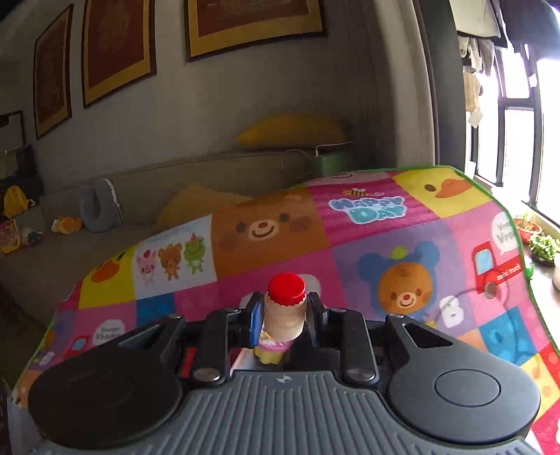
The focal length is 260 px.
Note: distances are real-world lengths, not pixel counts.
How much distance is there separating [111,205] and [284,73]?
109.2cm

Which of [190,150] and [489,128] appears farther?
[489,128]

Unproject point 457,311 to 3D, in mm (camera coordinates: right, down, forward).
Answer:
(268, 119, 329)

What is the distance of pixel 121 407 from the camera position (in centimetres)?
3.8

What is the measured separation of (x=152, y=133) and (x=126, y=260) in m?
1.033

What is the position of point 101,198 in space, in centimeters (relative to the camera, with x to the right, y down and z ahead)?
(-99.0, -19.7, 115.0)

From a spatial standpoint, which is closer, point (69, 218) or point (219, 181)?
point (219, 181)

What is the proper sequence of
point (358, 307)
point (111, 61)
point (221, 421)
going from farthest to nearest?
point (111, 61) → point (358, 307) → point (221, 421)

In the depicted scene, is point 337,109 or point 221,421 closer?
point 221,421

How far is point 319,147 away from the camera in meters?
0.757

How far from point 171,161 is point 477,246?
1321mm

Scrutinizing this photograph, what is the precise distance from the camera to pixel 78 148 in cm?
136.3

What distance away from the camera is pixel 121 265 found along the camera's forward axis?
1.557 ft

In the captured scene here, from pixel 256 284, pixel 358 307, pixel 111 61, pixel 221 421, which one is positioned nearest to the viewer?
pixel 221 421

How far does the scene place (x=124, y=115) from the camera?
122.0cm

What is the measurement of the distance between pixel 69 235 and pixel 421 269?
1725mm

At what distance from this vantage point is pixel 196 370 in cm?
5.7

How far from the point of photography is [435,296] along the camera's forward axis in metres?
0.340

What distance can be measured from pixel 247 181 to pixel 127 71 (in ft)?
3.586

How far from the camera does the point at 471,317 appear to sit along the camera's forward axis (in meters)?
0.319

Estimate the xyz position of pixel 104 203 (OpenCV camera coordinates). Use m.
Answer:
(-0.966, -0.166, 1.153)

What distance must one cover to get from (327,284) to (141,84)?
1.493 metres

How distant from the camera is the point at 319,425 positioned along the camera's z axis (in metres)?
0.041
